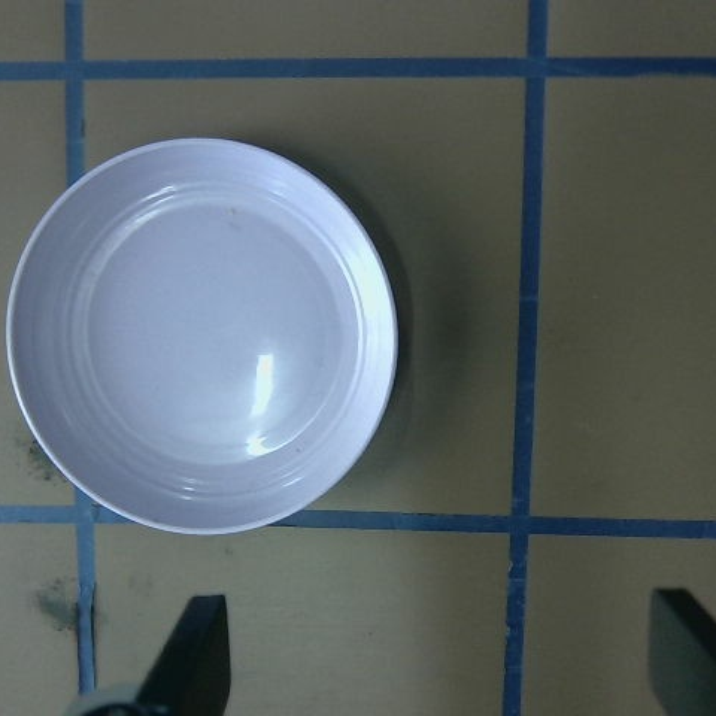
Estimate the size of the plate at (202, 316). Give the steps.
Real size ≈ 20.0 cm
Edges: (201, 139), (201, 533)
Size in the image = 533 - 139 = 394 px
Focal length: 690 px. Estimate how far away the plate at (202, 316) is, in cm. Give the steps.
Depth = focal length · real size / size in the image = 690 · 20.0 / 394 = 35.0 cm
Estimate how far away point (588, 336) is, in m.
0.363
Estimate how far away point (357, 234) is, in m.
0.343
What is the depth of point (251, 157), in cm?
34.4
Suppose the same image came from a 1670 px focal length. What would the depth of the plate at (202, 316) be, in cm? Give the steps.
Depth = focal length · real size / size in the image = 1670 · 20.0 / 394 = 84.8 cm
